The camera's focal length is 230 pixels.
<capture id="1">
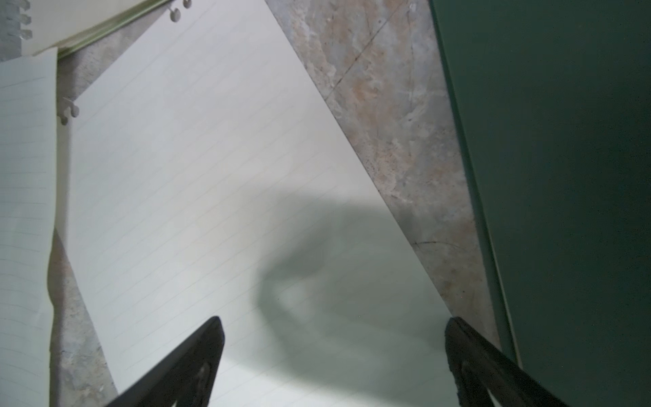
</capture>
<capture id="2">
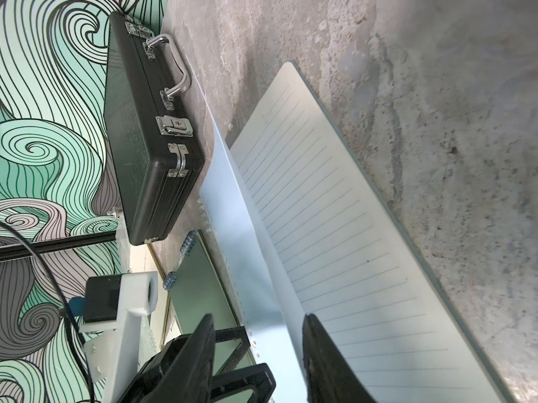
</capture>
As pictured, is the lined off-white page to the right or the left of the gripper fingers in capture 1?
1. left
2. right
1. left
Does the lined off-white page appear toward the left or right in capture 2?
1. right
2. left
1. right
